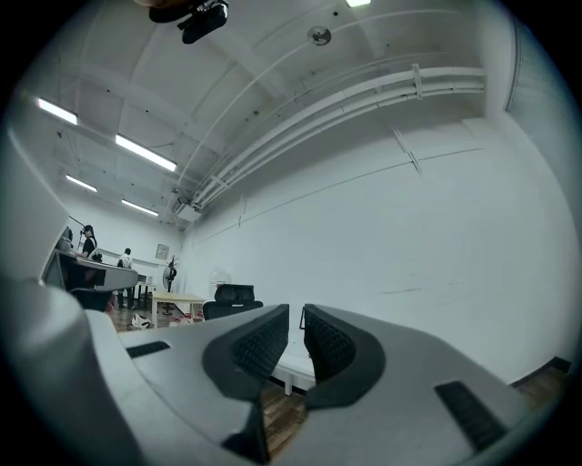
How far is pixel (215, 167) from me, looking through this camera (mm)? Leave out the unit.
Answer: 2520
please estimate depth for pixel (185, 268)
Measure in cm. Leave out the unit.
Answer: 371.8
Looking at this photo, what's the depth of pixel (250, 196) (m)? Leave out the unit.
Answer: 2.405
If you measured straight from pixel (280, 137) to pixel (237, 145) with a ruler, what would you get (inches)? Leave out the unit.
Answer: 47.0
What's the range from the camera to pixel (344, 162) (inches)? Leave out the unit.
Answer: 56.6
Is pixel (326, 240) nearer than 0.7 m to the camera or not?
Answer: no
